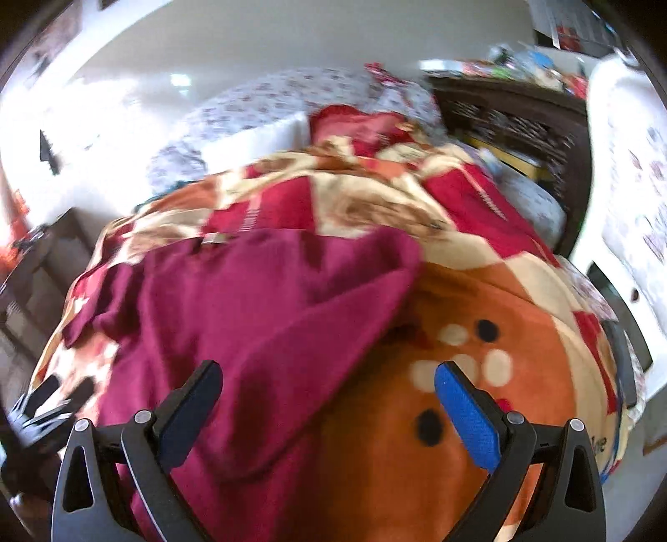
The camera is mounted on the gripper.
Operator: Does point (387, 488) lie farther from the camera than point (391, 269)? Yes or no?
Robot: no
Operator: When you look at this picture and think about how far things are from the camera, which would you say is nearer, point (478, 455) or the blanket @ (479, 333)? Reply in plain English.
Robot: Point (478, 455) is closer to the camera.
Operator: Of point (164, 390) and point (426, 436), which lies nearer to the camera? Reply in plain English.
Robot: Should be point (426, 436).
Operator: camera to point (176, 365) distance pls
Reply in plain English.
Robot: Maybe 0.251 m.
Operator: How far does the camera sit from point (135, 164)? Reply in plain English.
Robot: It's roughly 1.045 m from the lens.
